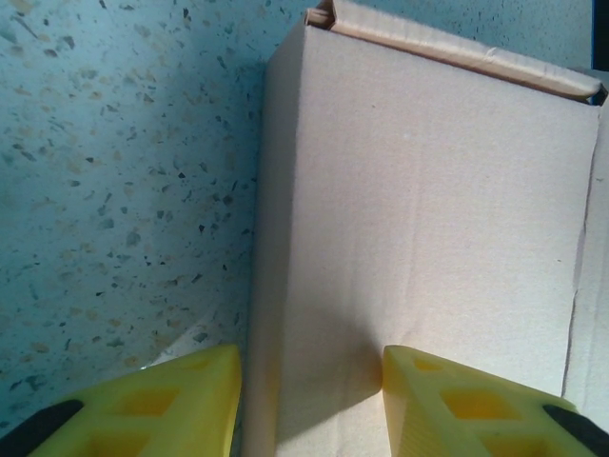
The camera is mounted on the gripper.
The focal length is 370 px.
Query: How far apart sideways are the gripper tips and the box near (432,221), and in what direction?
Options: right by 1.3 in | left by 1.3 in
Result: right by 1.3 in
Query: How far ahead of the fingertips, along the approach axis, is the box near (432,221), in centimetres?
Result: 2.2 cm
